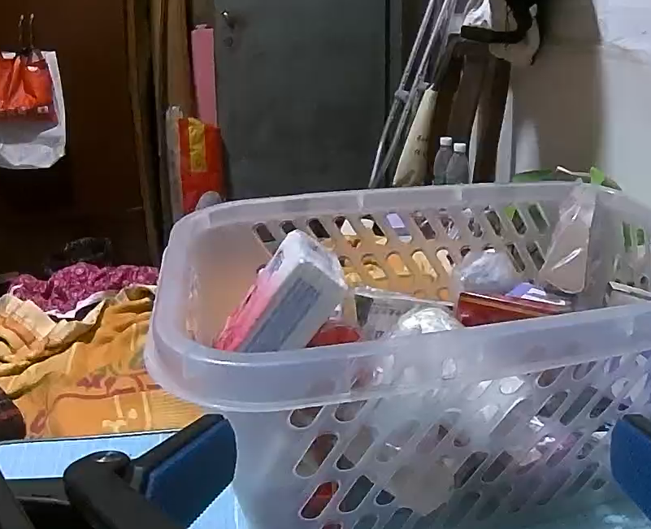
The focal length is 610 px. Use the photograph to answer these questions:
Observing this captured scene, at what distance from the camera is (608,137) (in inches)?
44.62

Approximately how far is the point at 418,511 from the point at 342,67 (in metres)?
2.518

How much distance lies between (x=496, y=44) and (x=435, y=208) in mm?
1118

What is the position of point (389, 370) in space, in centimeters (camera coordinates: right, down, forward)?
(2.1, 3.6, 20.0)

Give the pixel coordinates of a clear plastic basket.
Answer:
(585, 349)

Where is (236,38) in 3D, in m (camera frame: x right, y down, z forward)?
(-0.401, -0.951, 2.433)

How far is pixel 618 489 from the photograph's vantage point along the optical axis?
0.915 feet

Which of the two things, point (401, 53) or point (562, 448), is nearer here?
point (562, 448)

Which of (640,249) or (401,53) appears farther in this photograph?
(401,53)

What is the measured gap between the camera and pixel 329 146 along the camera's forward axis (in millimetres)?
2664

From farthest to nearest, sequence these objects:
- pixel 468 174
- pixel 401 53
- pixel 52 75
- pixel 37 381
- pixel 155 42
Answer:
pixel 401 53 > pixel 155 42 > pixel 52 75 > pixel 468 174 > pixel 37 381

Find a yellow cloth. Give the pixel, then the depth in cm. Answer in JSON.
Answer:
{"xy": [81, 366], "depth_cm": 92.4}

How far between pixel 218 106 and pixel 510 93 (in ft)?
4.596

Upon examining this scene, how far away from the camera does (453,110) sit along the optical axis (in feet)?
5.654

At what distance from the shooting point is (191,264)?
0.305 metres

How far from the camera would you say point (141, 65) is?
2.257m

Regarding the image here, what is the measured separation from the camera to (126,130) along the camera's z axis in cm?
216.2

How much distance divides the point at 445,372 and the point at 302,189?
252.6cm

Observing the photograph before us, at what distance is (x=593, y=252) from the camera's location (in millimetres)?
342
